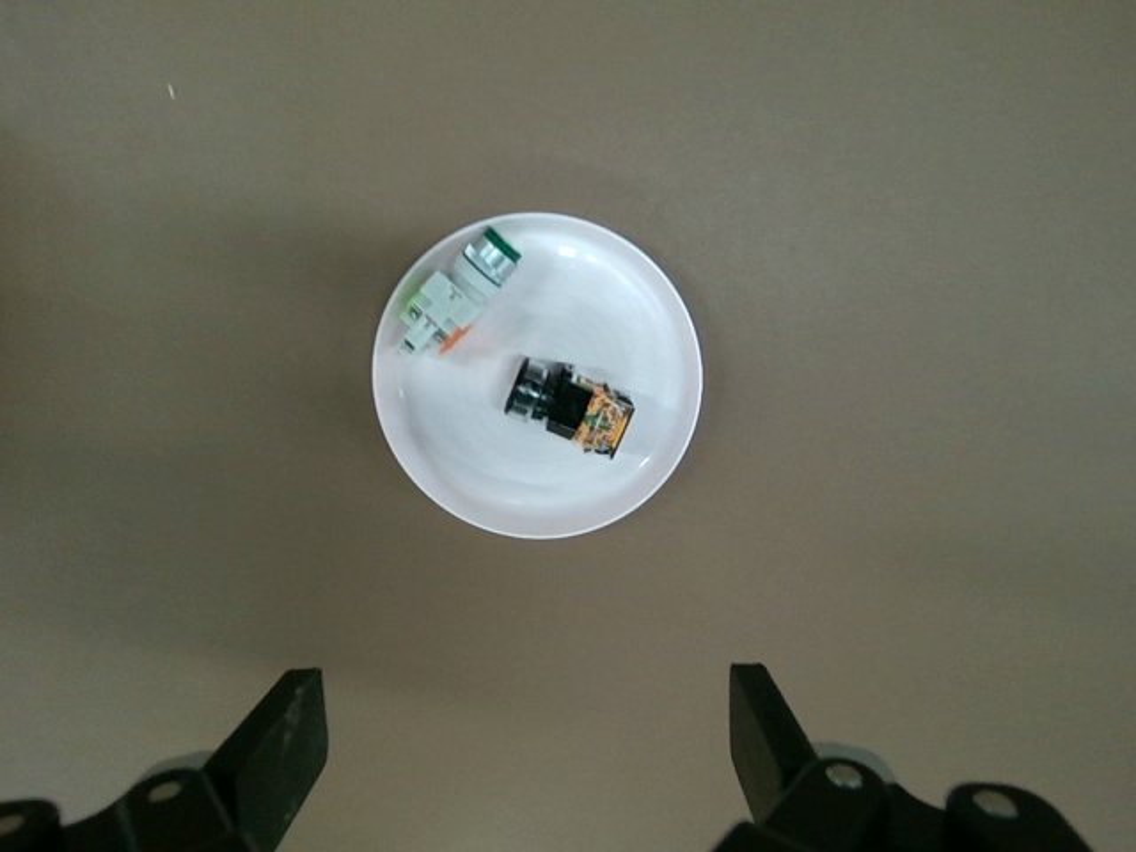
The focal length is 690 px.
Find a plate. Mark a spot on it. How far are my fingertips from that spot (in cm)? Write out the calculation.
Where the fingertips would meet: pixel (526, 679), depth ≈ 16.4 cm
Plate: pixel (590, 302), depth ≈ 38.2 cm
Ahead = object depth - fingertip depth = 38.2 - 16.4 = 21.8 cm
Right of the fingertips ≈ 2.1 cm
Down from the fingertips ≈ -13.0 cm
Straight-line distance = √(ahead² + right² + down²) = √(21.8² + 2.1² + (-13.0)²) = 25.5 cm
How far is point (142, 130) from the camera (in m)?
0.373
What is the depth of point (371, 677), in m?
0.454
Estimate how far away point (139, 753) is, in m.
0.476
